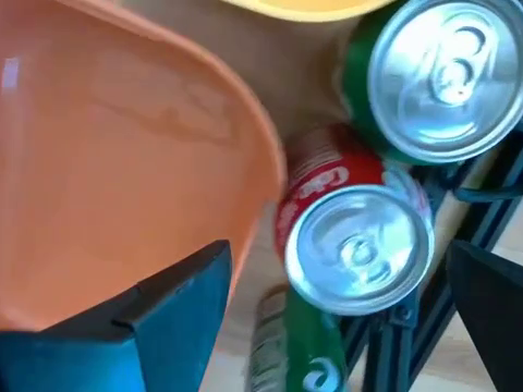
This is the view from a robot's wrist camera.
Query: If a visual-servo error is the red can at column 353, row 245's pixel position minus the green can at column 444, row 71's, does the x part of that error point left or right?
Result: left
Query: A mislabeled point sits on the green can at column 444, row 71 although it was supposed to mark the red can at column 353, row 245. Is the mistake an offset to the right or left?
Result: right
